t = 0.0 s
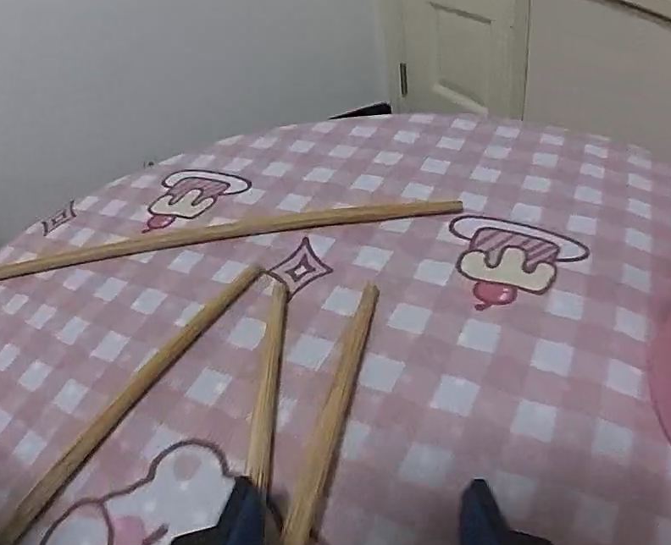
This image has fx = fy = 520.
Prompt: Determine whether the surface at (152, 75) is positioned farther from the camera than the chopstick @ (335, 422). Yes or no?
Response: Yes

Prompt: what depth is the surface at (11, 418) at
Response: Roughly 6.0in

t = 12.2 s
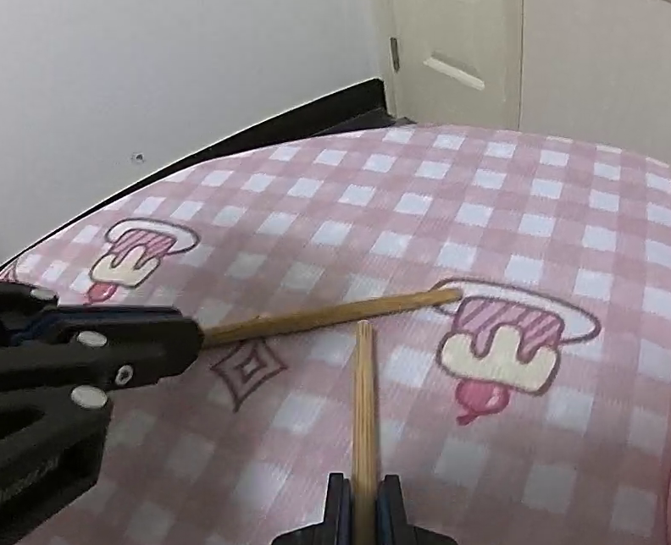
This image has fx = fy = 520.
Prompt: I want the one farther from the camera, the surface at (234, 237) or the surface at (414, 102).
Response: The surface at (414, 102)

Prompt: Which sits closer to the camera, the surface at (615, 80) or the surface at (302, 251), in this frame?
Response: The surface at (302, 251)

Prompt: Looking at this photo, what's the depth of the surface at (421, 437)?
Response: Roughly 5.0in

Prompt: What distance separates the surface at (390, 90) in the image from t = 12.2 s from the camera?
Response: Roughly 60.7in

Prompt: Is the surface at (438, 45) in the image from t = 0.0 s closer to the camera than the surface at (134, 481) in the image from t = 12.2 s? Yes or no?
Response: No

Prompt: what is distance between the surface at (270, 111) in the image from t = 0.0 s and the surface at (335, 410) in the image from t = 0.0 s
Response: Roughly 57.1in

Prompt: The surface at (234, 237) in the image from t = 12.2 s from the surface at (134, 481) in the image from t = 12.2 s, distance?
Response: Roughly 3.9in

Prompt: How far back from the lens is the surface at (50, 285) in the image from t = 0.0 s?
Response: Roughly 8.1in

